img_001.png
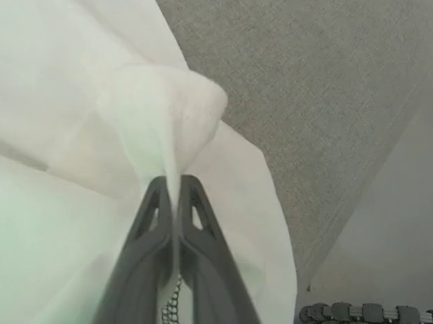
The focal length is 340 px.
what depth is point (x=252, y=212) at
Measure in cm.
16.2

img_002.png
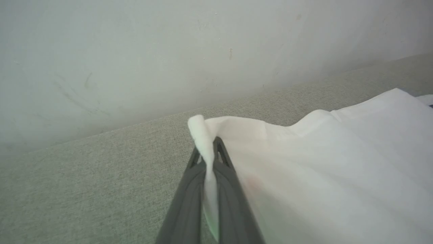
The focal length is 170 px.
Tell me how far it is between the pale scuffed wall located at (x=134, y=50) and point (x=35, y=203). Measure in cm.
20.2

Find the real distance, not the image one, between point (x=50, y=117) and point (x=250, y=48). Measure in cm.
36.0

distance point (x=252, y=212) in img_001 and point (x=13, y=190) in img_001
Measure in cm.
10.3

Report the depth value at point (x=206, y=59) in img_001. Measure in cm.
17.6

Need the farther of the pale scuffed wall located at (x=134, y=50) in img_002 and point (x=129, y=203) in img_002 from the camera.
pale scuffed wall located at (x=134, y=50) in img_002

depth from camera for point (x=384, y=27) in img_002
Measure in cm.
33.4

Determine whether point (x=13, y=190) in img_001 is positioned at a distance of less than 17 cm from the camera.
Yes.

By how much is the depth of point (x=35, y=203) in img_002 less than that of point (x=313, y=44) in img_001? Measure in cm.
7.4

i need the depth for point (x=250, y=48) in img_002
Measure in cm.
28.7

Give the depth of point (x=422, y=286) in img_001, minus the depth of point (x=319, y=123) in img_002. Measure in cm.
63.4

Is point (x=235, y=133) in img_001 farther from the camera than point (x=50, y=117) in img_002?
No.

